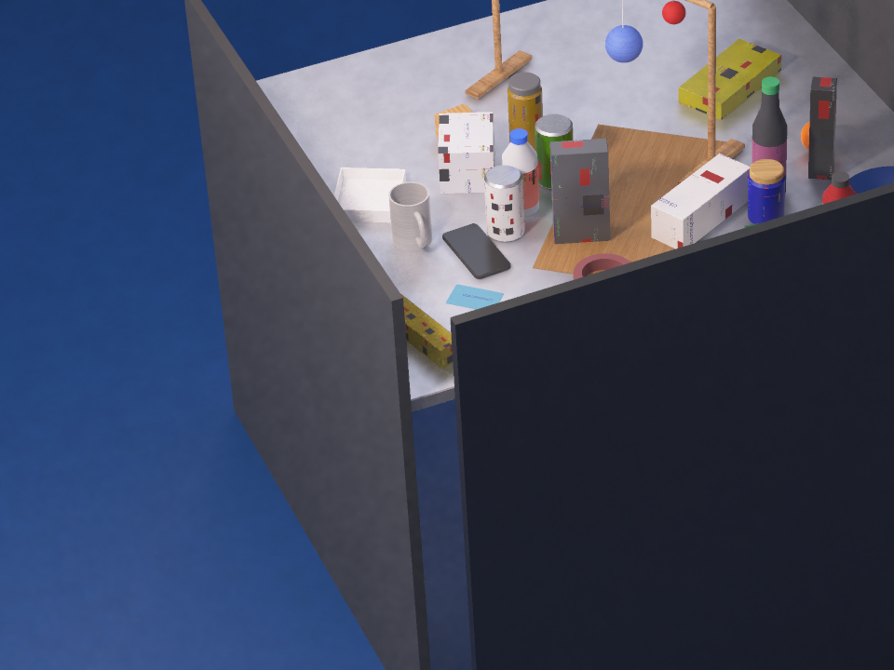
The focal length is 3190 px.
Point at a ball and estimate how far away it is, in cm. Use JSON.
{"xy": [624, 44], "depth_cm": 558.0}
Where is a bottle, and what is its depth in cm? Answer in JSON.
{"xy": [526, 166], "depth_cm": 548.5}
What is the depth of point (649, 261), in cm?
485.5
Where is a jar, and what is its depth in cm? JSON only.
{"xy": [524, 103], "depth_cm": 562.2}
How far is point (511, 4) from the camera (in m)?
7.475
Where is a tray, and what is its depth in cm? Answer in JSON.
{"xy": [367, 193], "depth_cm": 562.3}
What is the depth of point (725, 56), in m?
5.840
